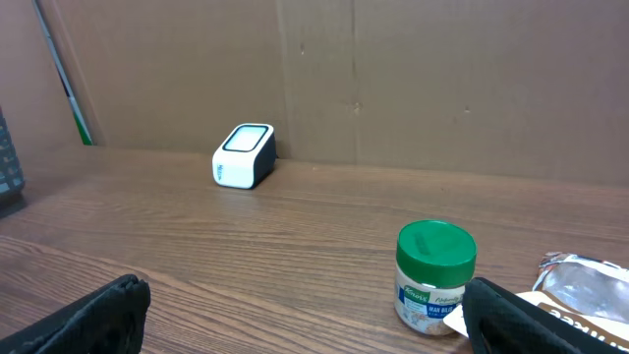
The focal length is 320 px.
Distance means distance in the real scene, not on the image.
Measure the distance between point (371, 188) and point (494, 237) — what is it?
20.4cm

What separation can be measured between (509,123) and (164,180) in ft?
2.13

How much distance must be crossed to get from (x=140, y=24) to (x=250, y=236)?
587 mm

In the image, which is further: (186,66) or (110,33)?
(110,33)

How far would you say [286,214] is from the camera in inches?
19.42

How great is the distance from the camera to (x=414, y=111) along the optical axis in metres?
0.57

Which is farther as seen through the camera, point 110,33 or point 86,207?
point 110,33

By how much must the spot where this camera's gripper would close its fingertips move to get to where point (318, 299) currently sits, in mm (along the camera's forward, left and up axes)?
(240, -8, -95)

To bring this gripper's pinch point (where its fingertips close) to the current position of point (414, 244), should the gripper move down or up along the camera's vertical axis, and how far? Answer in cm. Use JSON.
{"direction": "down", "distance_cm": 2.4}

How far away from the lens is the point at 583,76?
1.522 feet

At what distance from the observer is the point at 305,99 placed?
0.64m

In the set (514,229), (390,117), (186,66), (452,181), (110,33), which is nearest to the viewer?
(514,229)

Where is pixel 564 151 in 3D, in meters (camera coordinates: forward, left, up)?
(0.512, -0.411, 0.039)

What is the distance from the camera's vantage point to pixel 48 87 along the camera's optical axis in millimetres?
891

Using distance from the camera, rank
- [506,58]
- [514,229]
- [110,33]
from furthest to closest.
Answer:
[110,33], [506,58], [514,229]

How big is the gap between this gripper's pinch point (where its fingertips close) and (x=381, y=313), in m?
0.25

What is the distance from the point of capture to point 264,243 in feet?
1.41

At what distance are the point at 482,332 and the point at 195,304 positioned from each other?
1.054ft

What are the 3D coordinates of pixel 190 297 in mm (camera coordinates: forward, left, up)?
(350, 134, -134)

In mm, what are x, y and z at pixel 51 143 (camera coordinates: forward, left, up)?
(917, 756, 95)

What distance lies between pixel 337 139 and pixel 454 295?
431 millimetres

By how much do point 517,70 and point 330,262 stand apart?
1.351ft

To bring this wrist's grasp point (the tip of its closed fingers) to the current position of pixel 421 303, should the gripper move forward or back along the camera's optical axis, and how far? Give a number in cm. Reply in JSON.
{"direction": "forward", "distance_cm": 17.6}

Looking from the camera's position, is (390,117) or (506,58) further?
(390,117)

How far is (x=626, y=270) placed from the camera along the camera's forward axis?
271mm

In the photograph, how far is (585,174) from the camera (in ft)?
1.69

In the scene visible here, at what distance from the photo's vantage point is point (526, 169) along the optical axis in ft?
1.78
